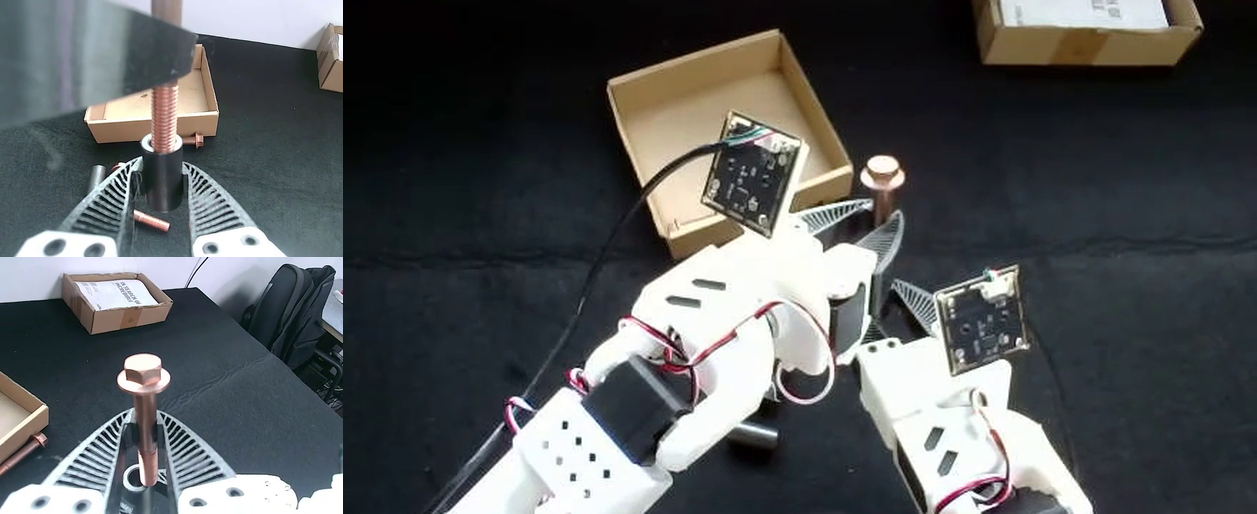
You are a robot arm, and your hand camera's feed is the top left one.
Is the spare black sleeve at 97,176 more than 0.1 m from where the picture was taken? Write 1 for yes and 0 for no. 1
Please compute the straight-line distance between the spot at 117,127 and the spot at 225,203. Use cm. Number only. 21.1
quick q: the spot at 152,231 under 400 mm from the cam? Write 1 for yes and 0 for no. 1
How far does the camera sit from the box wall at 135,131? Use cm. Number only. 29.3
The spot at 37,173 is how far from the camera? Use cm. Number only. 28.7
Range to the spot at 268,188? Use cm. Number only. 26.8
